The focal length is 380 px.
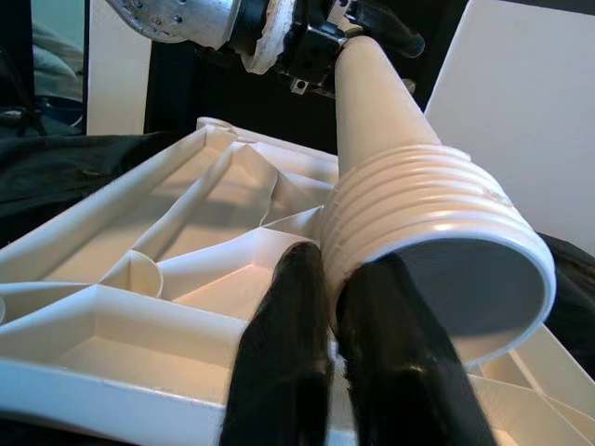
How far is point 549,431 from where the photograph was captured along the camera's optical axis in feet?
0.549

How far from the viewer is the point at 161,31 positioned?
21.4 centimetres

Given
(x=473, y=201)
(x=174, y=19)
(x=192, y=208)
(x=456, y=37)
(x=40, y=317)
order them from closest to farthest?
(x=473, y=201) → (x=40, y=317) → (x=174, y=19) → (x=192, y=208) → (x=456, y=37)

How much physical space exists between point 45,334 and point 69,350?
11 millimetres

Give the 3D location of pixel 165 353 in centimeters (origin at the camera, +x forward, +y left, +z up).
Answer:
(16.4, 5.8, -6.0)

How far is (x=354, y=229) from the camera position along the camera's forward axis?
78 mm

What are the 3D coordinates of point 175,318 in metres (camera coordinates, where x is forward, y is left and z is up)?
(0.169, 0.055, -0.045)

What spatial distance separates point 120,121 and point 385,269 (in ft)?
3.052

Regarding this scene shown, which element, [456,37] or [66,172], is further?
[456,37]

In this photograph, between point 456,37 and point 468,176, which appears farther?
point 456,37

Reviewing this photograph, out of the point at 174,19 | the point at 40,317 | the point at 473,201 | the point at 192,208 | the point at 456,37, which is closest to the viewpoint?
the point at 473,201

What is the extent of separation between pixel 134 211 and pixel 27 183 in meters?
0.115

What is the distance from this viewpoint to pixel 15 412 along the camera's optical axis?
132 millimetres

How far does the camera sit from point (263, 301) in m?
0.069

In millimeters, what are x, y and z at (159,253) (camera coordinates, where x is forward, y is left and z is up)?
(241, 89, -22)

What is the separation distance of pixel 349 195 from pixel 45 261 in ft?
0.596

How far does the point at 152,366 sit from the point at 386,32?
250 millimetres

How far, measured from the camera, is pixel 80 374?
134 millimetres

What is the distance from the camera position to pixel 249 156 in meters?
0.422

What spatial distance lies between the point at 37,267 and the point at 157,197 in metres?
0.128

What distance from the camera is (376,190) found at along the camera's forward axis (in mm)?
81

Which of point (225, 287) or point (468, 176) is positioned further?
point (225, 287)

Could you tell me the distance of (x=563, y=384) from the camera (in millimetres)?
199
